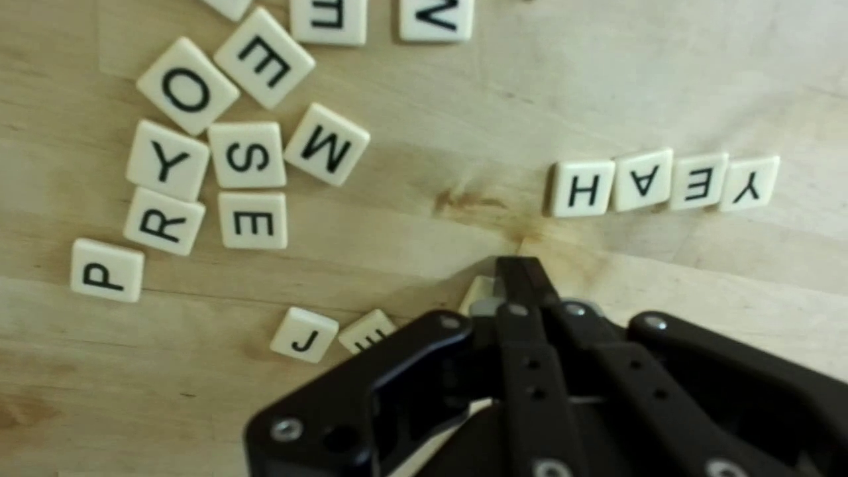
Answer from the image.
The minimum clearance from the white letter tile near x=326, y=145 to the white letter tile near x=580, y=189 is 6 centimetres.
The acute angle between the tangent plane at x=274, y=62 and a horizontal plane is 1 degree.
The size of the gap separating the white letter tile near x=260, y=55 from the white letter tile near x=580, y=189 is 8 centimetres.
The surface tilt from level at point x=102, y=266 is 1 degree.
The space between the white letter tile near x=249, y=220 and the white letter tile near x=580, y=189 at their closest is 8 centimetres.
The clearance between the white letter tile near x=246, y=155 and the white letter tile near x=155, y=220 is 1 centimetre.
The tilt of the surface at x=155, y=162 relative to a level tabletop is 1 degree.
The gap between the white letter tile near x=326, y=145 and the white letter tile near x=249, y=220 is 1 centimetre.
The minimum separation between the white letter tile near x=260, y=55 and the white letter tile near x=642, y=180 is 10 centimetres.
